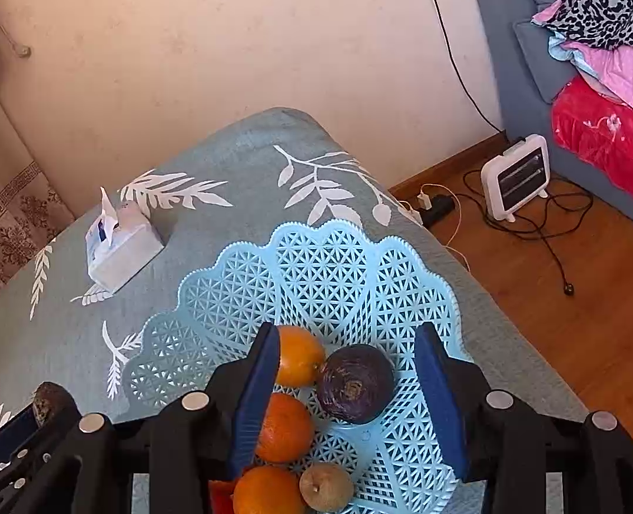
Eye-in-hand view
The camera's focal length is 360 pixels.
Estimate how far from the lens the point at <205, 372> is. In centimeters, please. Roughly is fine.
24
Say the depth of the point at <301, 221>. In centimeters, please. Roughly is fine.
32
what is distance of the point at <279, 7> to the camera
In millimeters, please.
936
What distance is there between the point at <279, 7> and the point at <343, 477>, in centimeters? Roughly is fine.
119
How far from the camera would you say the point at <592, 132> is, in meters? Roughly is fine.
0.86
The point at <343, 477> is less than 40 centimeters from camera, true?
Yes.
